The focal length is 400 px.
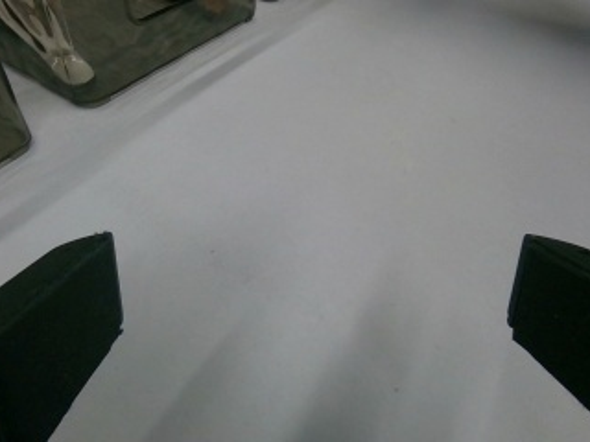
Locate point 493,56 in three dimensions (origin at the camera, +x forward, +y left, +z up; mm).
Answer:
(299, -146, 121)

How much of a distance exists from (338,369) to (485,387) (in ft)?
0.167

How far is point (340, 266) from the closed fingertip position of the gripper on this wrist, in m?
0.048

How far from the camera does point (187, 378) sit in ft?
0.403

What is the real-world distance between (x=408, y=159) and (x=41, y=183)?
0.171 metres

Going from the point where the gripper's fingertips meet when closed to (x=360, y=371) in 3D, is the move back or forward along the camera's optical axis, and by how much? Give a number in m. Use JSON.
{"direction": "forward", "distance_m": 0.019}

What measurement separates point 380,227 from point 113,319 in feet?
0.397

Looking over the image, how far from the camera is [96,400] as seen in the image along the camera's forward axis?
0.114 meters

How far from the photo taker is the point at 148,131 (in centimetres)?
19.0

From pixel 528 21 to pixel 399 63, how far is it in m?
0.170

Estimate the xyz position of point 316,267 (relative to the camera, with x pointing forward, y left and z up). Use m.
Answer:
(0.156, -0.008, -0.018)

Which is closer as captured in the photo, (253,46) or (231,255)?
(231,255)

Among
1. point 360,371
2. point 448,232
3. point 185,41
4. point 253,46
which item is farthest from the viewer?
point 253,46

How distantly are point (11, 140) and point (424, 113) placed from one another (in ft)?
0.692

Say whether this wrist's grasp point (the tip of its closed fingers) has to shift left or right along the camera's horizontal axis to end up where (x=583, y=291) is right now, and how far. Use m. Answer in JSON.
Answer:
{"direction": "right", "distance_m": 0.046}

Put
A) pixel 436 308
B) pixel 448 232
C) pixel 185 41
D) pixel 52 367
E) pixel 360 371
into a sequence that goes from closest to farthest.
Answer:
pixel 52 367, pixel 360 371, pixel 436 308, pixel 448 232, pixel 185 41

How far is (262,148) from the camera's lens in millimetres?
195

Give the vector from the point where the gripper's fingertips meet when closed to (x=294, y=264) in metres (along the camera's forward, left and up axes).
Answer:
(0.042, 0.005, -0.009)

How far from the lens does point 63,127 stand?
18.3 cm

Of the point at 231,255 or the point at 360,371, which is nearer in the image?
the point at 360,371

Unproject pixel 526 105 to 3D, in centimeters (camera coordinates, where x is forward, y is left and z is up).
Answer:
(26.0, -14.8, 7.4)

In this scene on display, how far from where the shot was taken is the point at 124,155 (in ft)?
0.584

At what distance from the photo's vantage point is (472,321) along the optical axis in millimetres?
153

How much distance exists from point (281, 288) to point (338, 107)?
0.122m

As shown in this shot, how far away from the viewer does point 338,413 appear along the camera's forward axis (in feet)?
0.404

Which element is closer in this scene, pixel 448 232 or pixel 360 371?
pixel 360 371

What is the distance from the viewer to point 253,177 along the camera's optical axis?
0.596 ft
